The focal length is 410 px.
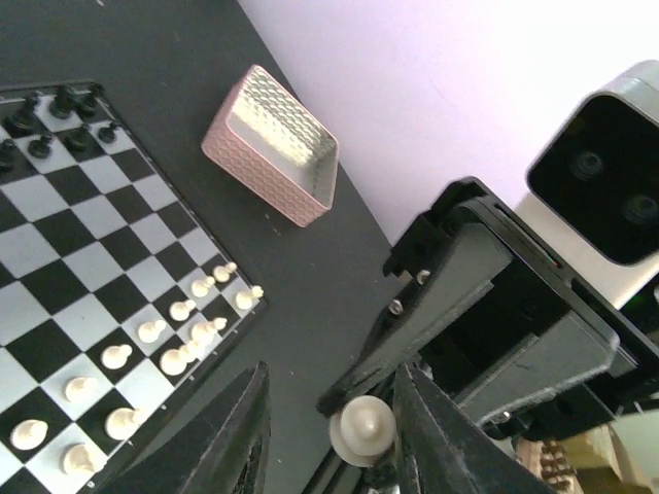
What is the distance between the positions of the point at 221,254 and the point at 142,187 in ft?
0.31

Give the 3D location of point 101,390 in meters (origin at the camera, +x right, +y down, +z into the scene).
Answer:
(-0.156, 0.096, 0.271)

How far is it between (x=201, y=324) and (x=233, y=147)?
8.49 inches

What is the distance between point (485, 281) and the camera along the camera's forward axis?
0.429ft

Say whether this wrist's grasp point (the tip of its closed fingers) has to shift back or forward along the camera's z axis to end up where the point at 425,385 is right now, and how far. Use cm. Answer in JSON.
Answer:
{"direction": "back", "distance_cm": 1.7}

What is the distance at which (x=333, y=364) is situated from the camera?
1.567 feet

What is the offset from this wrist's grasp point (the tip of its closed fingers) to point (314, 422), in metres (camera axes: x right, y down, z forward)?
(-0.018, 0.147, 0.322)

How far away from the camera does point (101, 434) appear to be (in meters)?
0.26

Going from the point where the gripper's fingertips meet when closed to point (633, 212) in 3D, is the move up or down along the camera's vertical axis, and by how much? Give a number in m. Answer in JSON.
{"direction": "up", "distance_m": 0.044}

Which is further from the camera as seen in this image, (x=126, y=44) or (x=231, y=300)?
(x=126, y=44)

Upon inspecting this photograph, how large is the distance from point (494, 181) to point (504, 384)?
621 mm

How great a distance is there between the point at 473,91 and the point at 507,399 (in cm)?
64.0

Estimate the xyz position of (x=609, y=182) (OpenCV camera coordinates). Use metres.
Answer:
(0.081, -0.019, 0.116)

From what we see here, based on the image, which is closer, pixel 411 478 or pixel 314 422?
pixel 411 478

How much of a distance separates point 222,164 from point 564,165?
1.366ft

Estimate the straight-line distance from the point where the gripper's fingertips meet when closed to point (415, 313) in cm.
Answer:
3.8

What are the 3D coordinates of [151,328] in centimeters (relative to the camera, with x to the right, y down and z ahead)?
(-13.9, 6.1, 31.1)

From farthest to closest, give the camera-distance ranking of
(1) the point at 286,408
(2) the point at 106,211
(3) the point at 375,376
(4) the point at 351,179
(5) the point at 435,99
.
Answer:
(4) the point at 351,179 → (5) the point at 435,99 → (1) the point at 286,408 → (2) the point at 106,211 → (3) the point at 375,376

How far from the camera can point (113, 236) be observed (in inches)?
12.89

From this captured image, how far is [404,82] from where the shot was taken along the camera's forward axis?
69.3 cm

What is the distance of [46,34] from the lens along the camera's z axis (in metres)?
0.39

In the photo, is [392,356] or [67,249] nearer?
[392,356]

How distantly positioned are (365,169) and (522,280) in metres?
0.65

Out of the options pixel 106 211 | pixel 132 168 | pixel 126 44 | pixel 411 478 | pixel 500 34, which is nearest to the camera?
pixel 411 478

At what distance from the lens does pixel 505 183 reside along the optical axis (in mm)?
669

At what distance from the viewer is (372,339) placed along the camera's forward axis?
0.499 ft

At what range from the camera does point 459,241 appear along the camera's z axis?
13.7 centimetres
